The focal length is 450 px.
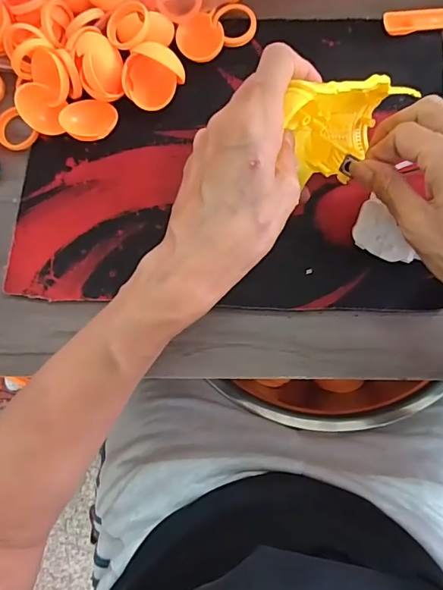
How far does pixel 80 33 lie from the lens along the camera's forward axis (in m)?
0.335

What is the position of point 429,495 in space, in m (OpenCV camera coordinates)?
(0.191, 0.184, 0.413)

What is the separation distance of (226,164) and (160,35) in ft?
0.585

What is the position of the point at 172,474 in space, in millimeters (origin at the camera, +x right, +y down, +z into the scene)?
(-45, 165, 415)

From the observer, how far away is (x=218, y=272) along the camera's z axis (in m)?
0.232

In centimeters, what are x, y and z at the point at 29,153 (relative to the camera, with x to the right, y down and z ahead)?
(-15.2, -11.2, 35.6)

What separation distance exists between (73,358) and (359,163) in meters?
0.207

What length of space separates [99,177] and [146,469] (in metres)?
0.269

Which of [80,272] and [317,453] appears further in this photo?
[317,453]

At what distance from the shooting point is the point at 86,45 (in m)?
0.330

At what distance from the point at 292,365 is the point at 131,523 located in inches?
8.83

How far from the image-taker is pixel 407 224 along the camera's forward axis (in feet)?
0.841

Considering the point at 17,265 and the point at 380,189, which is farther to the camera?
the point at 17,265

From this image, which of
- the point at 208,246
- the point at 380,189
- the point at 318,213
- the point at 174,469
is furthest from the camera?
the point at 174,469

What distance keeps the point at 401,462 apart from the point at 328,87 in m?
0.363

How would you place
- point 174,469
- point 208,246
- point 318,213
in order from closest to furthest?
point 208,246 < point 318,213 < point 174,469

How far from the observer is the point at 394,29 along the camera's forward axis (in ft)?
1.148

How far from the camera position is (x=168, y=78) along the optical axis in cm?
34.3

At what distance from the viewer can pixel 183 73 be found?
0.345 meters

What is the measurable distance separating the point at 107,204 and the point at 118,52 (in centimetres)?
11.5

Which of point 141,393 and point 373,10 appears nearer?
point 373,10

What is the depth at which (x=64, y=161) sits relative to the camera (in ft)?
1.157

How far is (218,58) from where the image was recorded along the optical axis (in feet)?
1.165
